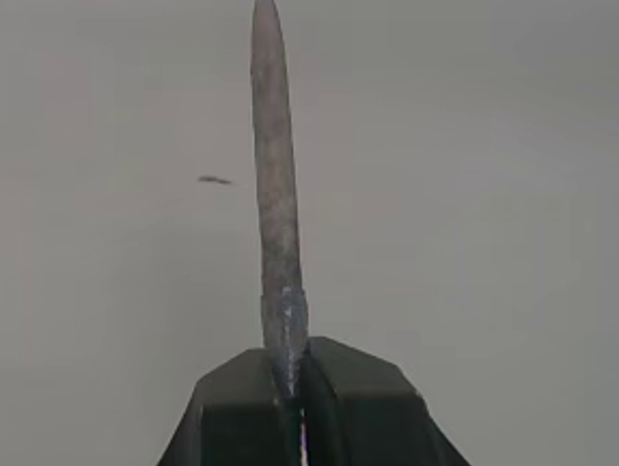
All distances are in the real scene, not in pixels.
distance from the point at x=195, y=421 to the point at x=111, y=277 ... 3 inches
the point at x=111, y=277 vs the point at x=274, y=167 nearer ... the point at x=274, y=167
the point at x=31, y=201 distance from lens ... 6 inches
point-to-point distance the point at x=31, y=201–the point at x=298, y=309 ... 3 inches
